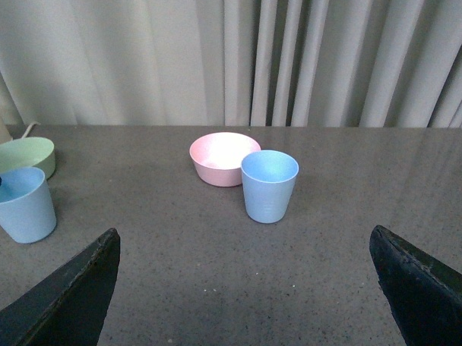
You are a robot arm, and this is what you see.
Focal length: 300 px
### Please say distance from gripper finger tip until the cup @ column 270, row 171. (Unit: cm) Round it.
35 cm.

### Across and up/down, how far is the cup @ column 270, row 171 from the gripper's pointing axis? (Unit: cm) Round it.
Right by 7 cm and down by 16 cm.

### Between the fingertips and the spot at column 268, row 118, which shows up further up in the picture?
The spot at column 268, row 118.

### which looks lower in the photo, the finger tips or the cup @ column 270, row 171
The finger tips.

